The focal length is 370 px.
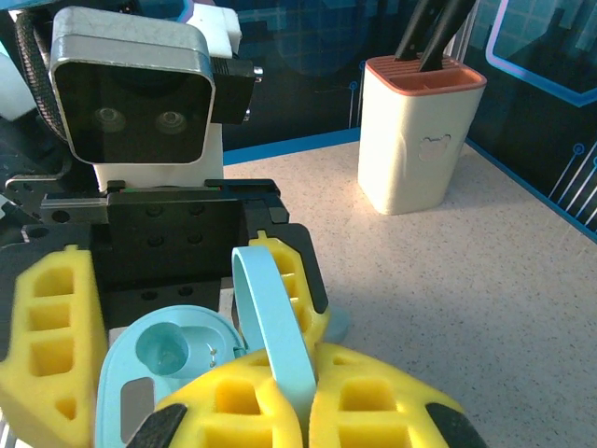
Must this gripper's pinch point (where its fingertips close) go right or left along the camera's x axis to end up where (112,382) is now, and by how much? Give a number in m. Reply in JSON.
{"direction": "left", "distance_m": 0.050}

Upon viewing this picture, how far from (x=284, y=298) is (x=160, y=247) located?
9.3 cm

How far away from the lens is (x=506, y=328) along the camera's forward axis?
0.430m

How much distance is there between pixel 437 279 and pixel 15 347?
1.542 ft

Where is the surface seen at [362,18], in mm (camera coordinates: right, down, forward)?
(114, -382, 660)

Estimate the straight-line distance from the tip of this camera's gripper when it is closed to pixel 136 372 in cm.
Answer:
4.5

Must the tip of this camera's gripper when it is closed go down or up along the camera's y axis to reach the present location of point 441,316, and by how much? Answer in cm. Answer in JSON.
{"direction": "down", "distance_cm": 7.4}

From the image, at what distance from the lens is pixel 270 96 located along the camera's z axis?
0.705 meters

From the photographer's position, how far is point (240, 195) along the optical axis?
159 mm

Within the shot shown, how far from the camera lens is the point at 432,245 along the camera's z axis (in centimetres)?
53.2

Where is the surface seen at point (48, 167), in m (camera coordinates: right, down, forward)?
(-0.154, -0.037, 0.221)

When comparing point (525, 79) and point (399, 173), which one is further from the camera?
point (525, 79)

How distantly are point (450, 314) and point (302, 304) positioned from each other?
1.211 feet

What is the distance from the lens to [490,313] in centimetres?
44.6

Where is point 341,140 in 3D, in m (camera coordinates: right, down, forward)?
(0.088, -0.182, 0.763)

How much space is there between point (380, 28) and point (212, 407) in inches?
29.93

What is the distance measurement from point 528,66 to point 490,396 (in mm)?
543

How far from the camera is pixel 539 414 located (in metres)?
0.359

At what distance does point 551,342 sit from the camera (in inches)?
16.39

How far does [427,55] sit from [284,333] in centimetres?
50.4

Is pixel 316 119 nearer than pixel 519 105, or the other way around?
pixel 519 105

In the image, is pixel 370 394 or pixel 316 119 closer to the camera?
pixel 370 394

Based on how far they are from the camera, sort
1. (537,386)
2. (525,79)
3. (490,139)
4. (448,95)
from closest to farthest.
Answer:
(537,386) → (448,95) → (525,79) → (490,139)

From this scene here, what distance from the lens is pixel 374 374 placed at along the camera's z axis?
0.072m

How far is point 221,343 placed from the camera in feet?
0.347

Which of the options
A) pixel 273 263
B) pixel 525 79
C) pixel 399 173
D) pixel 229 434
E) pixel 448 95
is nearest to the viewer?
pixel 229 434

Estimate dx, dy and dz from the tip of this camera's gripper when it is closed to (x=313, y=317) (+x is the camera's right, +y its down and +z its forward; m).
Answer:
(0.004, -0.002, 0.040)
